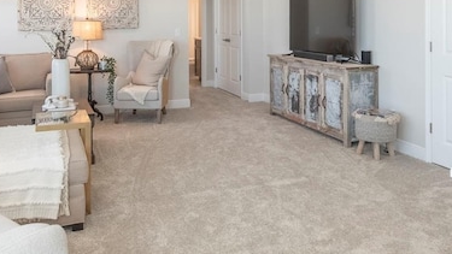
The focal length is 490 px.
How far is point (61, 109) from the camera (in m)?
3.607
